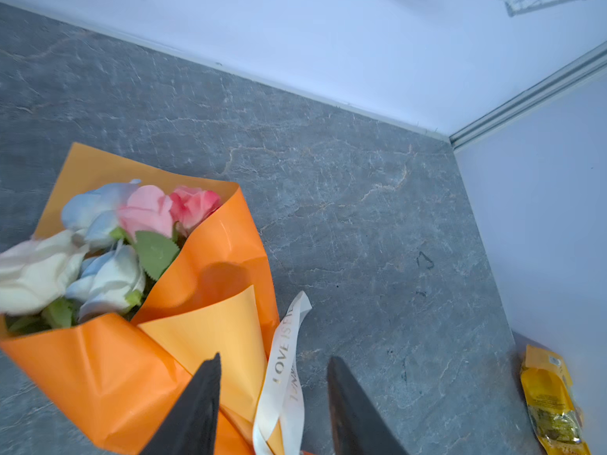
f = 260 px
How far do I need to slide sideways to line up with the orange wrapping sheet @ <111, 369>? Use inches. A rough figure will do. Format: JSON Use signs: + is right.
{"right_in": -4}
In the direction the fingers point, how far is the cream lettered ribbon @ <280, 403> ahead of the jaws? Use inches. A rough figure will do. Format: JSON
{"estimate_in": 2}
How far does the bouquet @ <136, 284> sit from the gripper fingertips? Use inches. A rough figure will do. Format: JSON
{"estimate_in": 5}
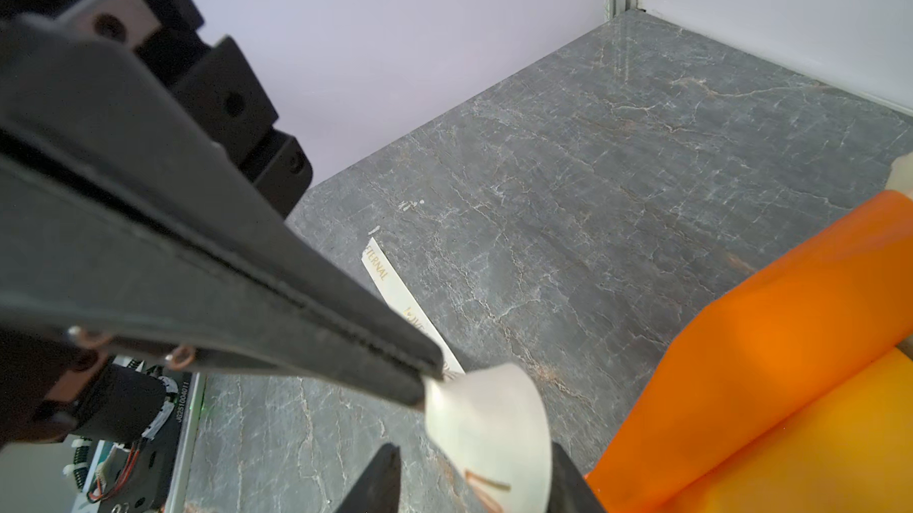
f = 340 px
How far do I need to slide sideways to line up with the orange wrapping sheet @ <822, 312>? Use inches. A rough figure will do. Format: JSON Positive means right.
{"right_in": 6}
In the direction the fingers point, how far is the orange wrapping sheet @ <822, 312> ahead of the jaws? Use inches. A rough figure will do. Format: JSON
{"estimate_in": 2}
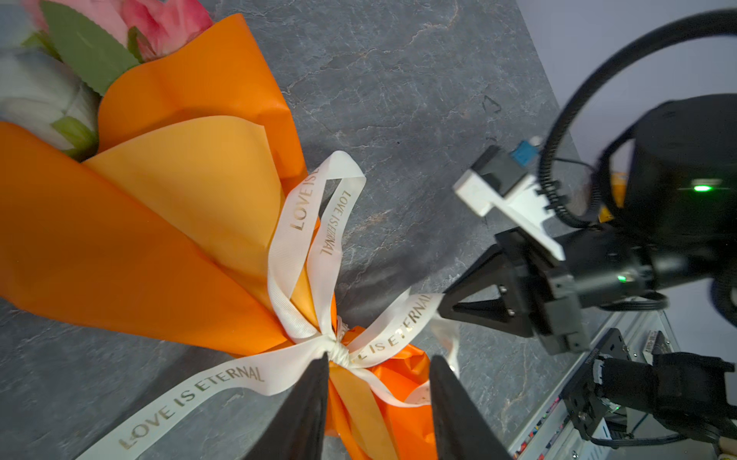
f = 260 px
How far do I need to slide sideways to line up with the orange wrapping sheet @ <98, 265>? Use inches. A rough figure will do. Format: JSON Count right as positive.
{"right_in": -6}
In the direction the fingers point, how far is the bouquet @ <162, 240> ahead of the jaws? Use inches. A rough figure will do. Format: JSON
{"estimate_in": 3}
